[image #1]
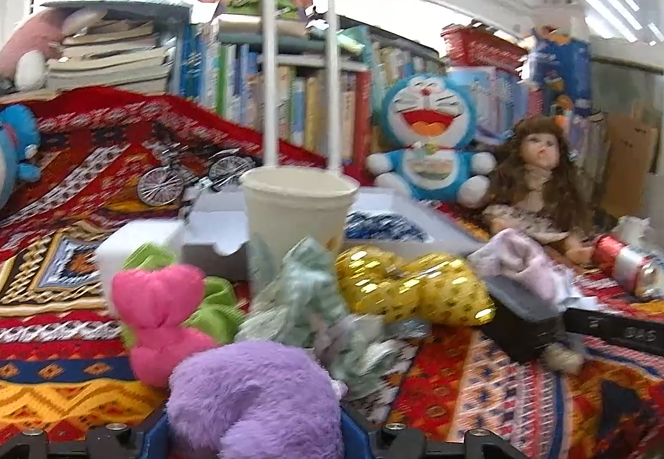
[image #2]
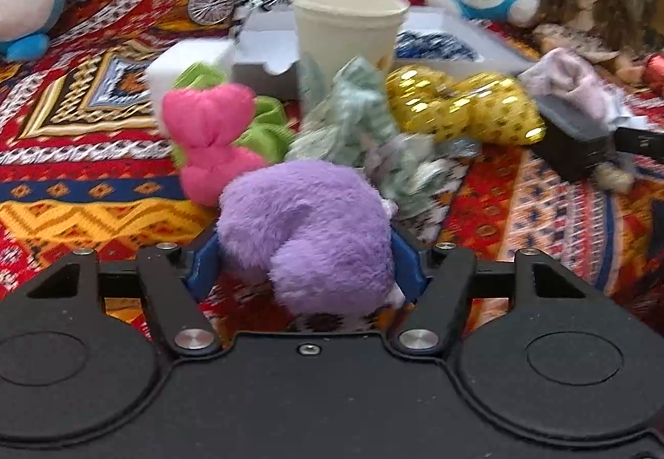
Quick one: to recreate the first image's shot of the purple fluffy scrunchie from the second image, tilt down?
no
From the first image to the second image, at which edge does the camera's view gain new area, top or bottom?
bottom
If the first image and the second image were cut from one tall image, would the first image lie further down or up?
up
